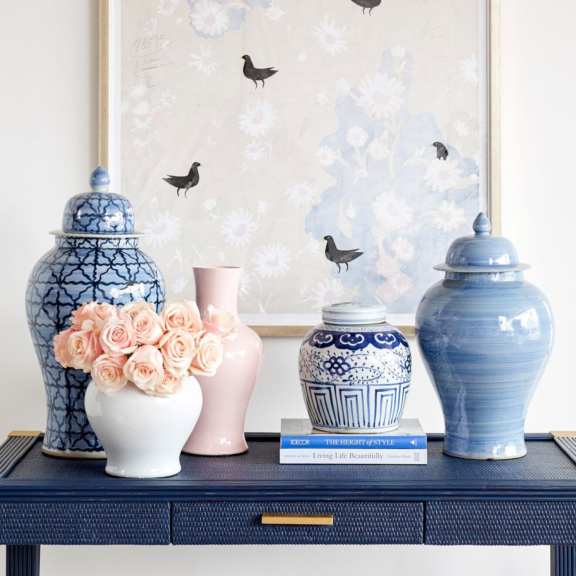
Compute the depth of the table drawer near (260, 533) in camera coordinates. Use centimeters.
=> I'd estimate 197.6 centimeters.
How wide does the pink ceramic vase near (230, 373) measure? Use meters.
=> About 0.129 meters across.
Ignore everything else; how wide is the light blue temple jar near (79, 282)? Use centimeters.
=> It measures about 26.9 centimeters.
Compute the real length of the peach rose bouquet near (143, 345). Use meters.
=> I'd put the peach rose bouquet near (143, 345) at 0.324 meters.
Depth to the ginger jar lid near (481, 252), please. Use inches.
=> Looks like 83.0 inches.
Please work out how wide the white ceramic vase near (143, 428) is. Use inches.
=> About 7.3 inches, judging by the image.
